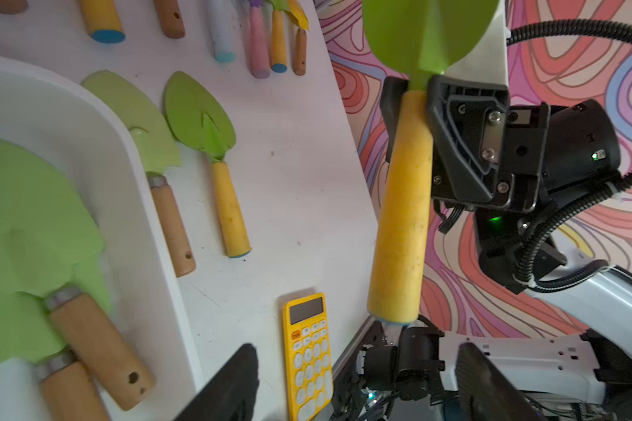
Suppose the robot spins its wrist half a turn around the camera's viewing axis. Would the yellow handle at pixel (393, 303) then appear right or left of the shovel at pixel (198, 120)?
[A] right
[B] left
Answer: [B]
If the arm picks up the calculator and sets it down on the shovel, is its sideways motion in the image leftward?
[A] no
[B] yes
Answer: [B]
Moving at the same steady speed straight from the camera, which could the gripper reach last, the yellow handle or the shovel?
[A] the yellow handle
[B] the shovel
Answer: [B]
